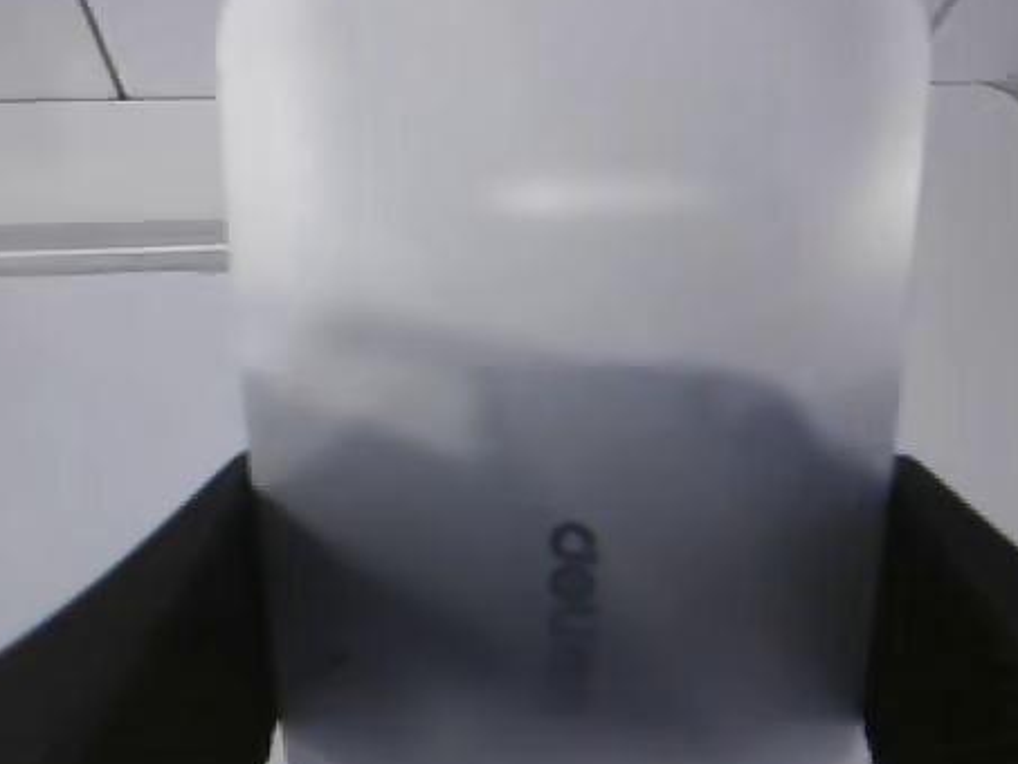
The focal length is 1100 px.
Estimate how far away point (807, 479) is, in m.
0.10
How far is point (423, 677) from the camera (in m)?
0.11
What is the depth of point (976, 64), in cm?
58.6
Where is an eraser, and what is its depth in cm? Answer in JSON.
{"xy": [574, 306], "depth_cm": 9.6}
